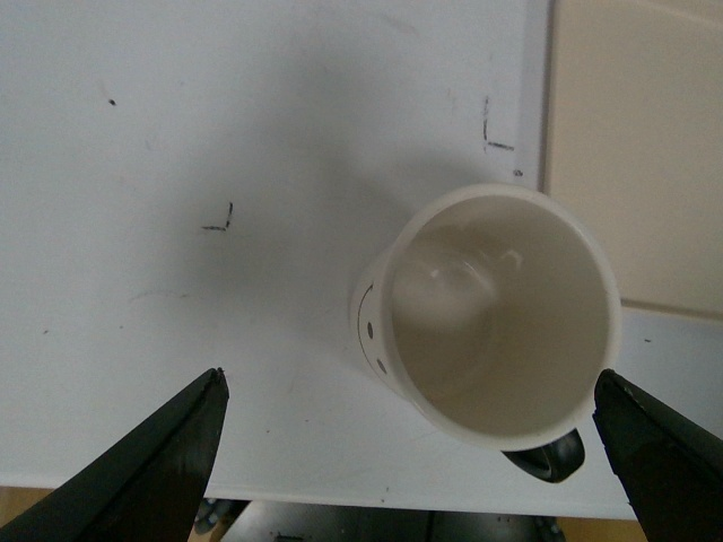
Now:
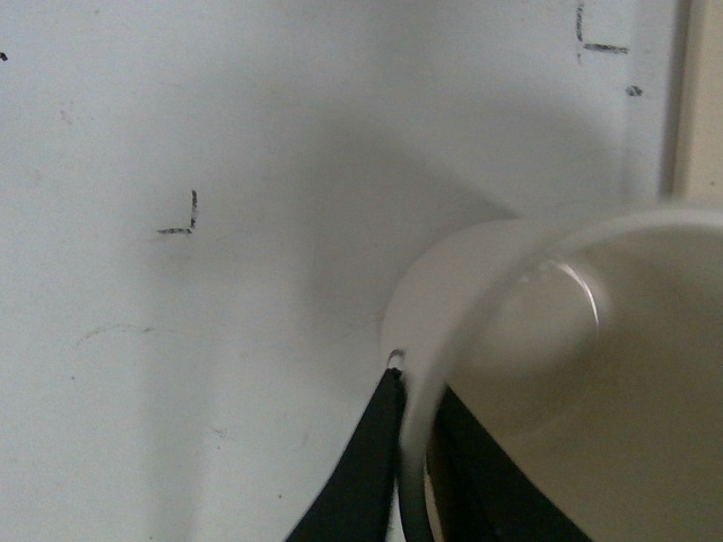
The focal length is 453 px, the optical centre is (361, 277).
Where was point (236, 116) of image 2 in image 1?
[265, 159]
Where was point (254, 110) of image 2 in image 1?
[278, 156]
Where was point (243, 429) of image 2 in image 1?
[246, 375]
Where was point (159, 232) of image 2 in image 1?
[203, 228]
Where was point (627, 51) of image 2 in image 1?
[513, 149]
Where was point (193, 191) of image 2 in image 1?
[231, 203]
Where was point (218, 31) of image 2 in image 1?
[259, 105]
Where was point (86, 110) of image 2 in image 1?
[163, 142]
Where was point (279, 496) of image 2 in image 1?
[268, 430]
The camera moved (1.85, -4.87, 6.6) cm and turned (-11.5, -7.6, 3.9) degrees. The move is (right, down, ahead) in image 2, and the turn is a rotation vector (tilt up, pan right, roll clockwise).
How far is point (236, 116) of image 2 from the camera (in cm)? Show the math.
Same point in image 1: (265, 159)
Lens distortion: small
Corrected for the turn = (265, 159) rotated by (11.5, 7.6, -3.9) degrees = (310, 64)
Disparity in x = 310 − 236 = 74 px
Pixels from centre = 310 − 361 = -51 px
Depth = (focal length × move right − pixels from centre × move ahead) ÷ disparity = (453 × 1.85 − (-51) × 6.6) ÷ 74 = (838.05 − (-336.6)) ÷ 74 = 1174.65 ÷ 74 = 15.9 cm
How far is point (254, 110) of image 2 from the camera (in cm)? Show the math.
Same point in image 1: (278, 156)
Lens distortion: small
Corrected for the turn = (278, 156) rotated by (11.5, 7.6, -3.9) degrees = (323, 59)
Disparity in x = 323 − 254 = 69 px
Pixels from centre = 323 − 361 = -38 px
Depth = (focal length × move right − pixels from centre × move ahead) ÷ disparity = (453 × 1.85 − (-38) × 6.6) ÷ 69 = (838.05 − (-250.8)) ÷ 69 = 1088.85 ÷ 69 = 15.8 cm
